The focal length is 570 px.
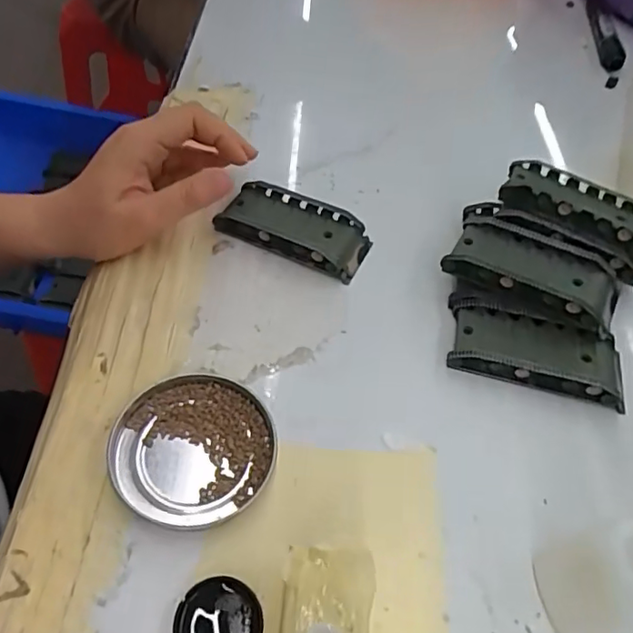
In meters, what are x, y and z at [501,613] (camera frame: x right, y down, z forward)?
(0.080, 0.129, 0.257)

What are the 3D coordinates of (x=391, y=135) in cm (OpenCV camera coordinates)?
(14.2, -34.4, 108.8)

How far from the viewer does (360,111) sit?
3.323ft

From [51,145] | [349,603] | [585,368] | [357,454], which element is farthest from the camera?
[51,145]

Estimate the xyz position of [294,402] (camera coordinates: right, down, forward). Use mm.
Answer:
(-12, 46, 311)

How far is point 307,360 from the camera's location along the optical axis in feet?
1.072

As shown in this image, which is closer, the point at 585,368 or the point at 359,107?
the point at 585,368

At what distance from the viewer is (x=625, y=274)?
35.9 centimetres

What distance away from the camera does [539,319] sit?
341 millimetres

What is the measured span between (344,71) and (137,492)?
2.697 feet

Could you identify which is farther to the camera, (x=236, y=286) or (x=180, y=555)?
(x=236, y=286)

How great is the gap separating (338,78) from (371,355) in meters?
0.747

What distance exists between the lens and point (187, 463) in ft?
0.932

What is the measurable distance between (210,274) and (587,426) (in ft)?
0.769

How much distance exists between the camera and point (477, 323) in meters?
0.342

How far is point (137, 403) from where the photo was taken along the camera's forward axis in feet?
0.978

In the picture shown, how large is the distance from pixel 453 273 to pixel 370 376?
0.275ft

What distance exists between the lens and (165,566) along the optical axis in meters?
0.253

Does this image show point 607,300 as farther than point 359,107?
No

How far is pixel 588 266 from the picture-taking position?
0.342 metres

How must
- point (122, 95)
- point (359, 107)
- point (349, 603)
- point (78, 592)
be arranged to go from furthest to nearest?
1. point (122, 95)
2. point (359, 107)
3. point (78, 592)
4. point (349, 603)

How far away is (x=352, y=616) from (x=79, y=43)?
1344 millimetres
